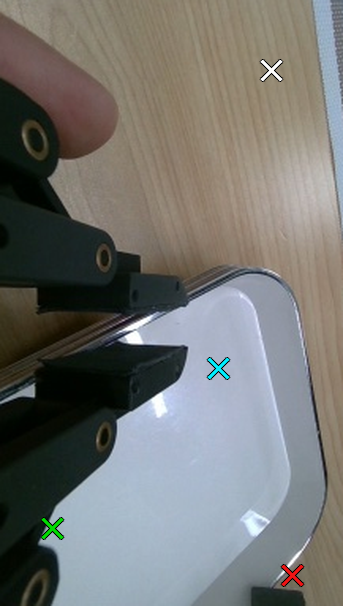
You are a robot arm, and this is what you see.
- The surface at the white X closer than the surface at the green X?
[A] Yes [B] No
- [B] No
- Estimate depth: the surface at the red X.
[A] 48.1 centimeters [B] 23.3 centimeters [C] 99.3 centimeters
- [B] 23.3 centimeters
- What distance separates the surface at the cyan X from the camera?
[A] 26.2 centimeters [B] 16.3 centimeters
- [B] 16.3 centimeters
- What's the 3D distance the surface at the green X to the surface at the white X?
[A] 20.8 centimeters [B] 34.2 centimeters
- [A] 20.8 centimeters
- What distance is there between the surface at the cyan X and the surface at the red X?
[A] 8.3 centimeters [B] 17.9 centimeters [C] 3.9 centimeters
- [B] 17.9 centimeters
